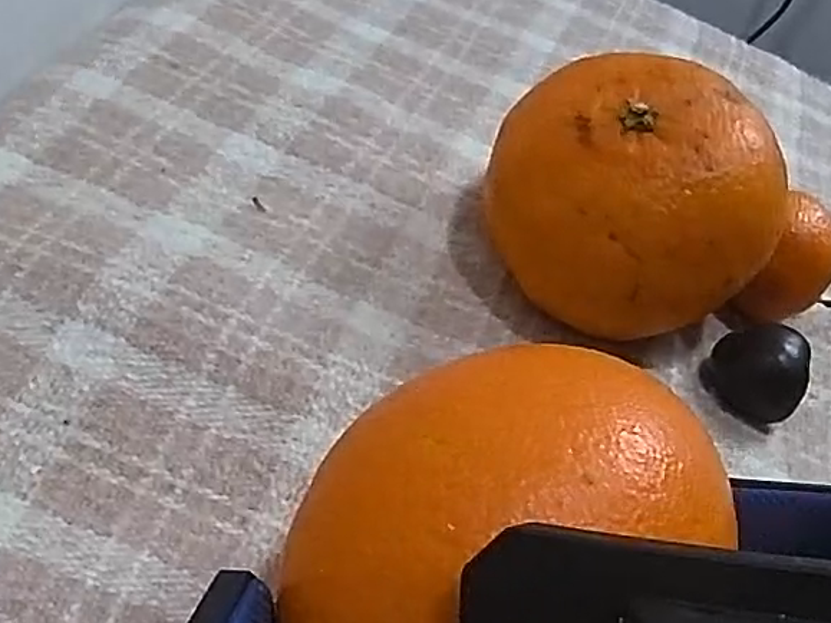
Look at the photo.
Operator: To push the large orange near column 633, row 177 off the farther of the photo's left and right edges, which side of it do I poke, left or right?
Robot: right
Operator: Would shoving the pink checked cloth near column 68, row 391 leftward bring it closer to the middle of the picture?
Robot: no
